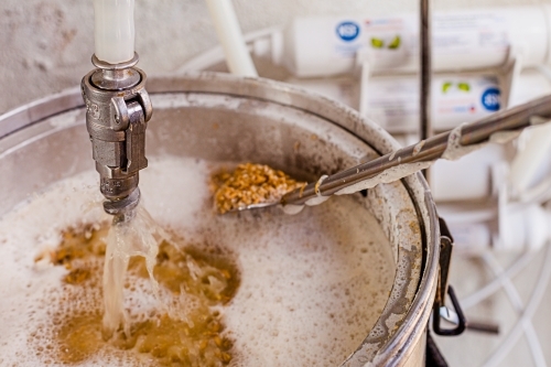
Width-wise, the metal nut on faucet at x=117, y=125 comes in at 0.051 meters.
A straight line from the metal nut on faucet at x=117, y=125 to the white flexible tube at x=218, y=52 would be 0.373 meters long.
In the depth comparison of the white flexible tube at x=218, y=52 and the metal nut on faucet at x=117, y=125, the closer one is the metal nut on faucet.
